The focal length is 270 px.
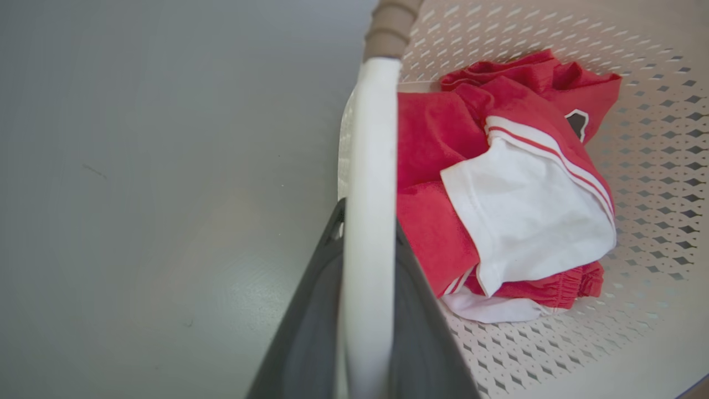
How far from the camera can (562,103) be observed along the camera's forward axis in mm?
194

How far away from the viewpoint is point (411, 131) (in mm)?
167

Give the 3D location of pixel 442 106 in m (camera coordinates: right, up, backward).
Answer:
(0.056, 0.052, -0.169)

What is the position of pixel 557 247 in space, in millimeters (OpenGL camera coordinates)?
(135, -38, -175)

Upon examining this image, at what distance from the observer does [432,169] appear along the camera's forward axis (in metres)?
0.17

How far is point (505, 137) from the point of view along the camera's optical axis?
0.16 metres

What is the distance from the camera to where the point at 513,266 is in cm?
17.5

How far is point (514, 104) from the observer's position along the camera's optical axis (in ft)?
0.56

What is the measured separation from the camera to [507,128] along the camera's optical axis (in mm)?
160

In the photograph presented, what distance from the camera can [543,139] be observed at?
161 mm

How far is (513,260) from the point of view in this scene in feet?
0.57

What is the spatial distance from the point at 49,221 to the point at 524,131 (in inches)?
13.24

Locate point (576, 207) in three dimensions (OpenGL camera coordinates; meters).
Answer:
(0.144, -0.012, -0.169)
